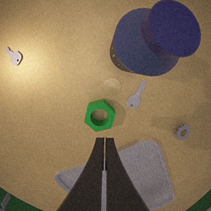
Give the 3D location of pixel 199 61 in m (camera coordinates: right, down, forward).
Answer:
(0.157, -0.074, 0.163)

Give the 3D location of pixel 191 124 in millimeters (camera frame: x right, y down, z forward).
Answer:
(160, 36, 196)

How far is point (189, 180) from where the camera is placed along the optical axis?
0.248m

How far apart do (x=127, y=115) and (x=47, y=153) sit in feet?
0.536

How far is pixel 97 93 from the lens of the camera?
0.179 m

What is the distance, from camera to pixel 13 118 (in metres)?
0.190

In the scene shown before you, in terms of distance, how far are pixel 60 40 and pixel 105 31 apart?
0.065m

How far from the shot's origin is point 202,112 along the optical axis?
19.0 cm

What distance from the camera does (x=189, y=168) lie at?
0.760 ft

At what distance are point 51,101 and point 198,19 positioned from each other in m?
0.285

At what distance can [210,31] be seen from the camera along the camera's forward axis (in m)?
0.145

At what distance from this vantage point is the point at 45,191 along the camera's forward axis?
25.1cm

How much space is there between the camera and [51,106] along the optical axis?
18.4cm

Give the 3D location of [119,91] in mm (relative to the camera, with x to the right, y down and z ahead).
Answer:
(20, -20, 176)

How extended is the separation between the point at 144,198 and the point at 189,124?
0.218 metres

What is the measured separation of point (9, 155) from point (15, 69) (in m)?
0.195

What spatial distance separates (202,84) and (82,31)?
212 mm

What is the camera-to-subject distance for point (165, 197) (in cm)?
26.1
